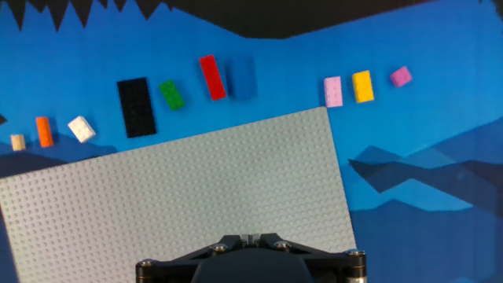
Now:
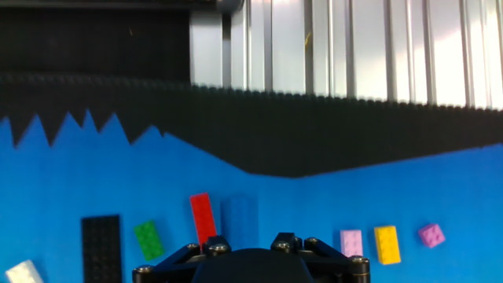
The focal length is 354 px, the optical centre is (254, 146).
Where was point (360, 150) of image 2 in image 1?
[337, 11]
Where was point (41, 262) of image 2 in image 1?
[90, 117]
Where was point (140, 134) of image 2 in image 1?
[153, 11]
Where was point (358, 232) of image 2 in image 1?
[338, 78]
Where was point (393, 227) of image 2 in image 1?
[367, 72]
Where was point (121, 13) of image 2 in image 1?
out of view
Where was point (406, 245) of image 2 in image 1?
[379, 86]
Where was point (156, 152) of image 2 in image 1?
[168, 25]
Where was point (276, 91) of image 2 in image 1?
out of view
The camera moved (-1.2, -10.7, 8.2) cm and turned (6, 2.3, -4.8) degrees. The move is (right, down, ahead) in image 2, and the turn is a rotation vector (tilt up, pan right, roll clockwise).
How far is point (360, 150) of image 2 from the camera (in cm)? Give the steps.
Match in image 1: (337, 11)
Lens distortion: small
Without the rotation = (337, 11) rotated by (-6, -2.3, 4.8) degrees = (329, 59)
Disparity in y = 59 - 150 = -91 px
Pixels from centre = 59 - 146 = -87 px
Depth = (focal length * move down - pixels from centre * move ahead) / disparity = (354 * (-10.7) - (-87) * 8.2) / (-91) = (-3787.8 - (-713.4)) / (-91) = -3074.4 / (-91) = 33.8 cm
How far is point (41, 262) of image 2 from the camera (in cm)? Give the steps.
Match in image 1: (90, 117)
Lens distortion: small
Without the rotation = (90, 117) rotated by (-6, -2.3, 4.8) degrees = (75, 139)
Disparity in y = 139 - 262 = -123 px
Pixels from centre = 139 - 146 = -7 px
Depth = (focal length * move down - pixels from centre * move ahead) / disparity = (354 * (-10.7) - (-7) * 8.2) / (-123) = (-3787.8 - (-57.4)) / (-123) = -3730.4 / (-123) = 30.3 cm
